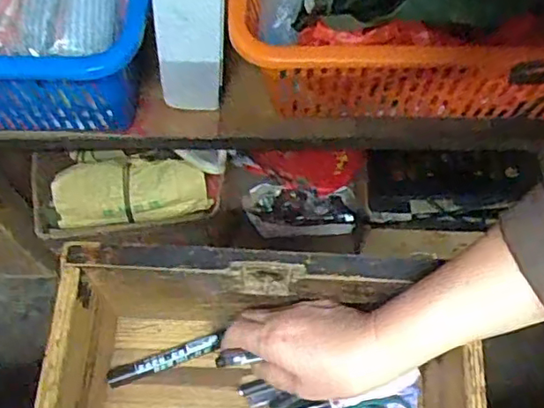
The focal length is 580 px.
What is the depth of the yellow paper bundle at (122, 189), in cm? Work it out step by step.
Endpoints: (51, 197), (207, 184)
Actual span ≈ 25.2 cm
Span in pixels = sqrt((207 - 51)^2 + (197 - 184)^2) = 157 px
Depth = focal length * actual span / span in pixels = 580 * 25.2 / 157 = 93.1 cm
